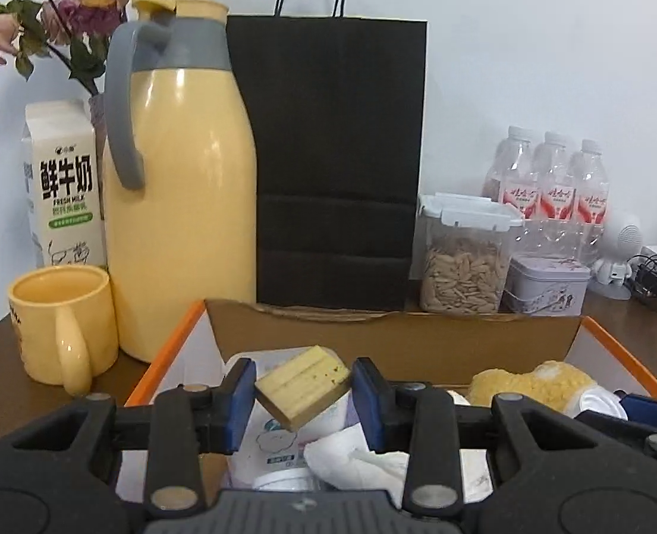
**Question:** How much greater is the camera distance to the black paper bag seen at x=333, y=160 than to the open cardboard box seen at x=392, y=338? A rough figure will do. Use a full sentence.
**Answer:** The depth offset of the black paper bag seen at x=333, y=160 relative to the open cardboard box seen at x=392, y=338 is 119 millimetres.

**Question:** depth from camera for the yellow thermos jug seen at x=181, y=184
A rough figure will do. Use a full sentence.
**Answer:** From the lens, the yellow thermos jug seen at x=181, y=184 is about 325 millimetres away.

**Question:** Compare the depth of the yellow wooden block seen at x=303, y=386 and the seed jar seen at x=467, y=255; which is closer to the camera? Use a full sentence.
**Answer:** Of the seed jar seen at x=467, y=255 and the yellow wooden block seen at x=303, y=386, the one nearer the lens is the yellow wooden block.

**Question:** Which one's further back, the tin seen at x=547, y=285 or the milk carton seen at x=62, y=184? Use a full sentence.
**Answer:** Between the tin seen at x=547, y=285 and the milk carton seen at x=62, y=184, the more distant from the lens is the tin.

**Question:** Roughly how far is the seed jar seen at x=467, y=255 from the milk carton seen at x=62, y=184 in the actual scene? A rough figure will do. Use a full sentence.
**Answer:** The straight-line distance between the seed jar seen at x=467, y=255 and the milk carton seen at x=62, y=184 is 444 millimetres.

**Question:** Please identify which of the spot at pixel x=207, y=65 and the yellow mug seen at x=62, y=332 is nearest the camera. Use a full sentence.
**Answer:** Between the spot at pixel x=207, y=65 and the yellow mug seen at x=62, y=332, the lens is nearest to the yellow mug seen at x=62, y=332.

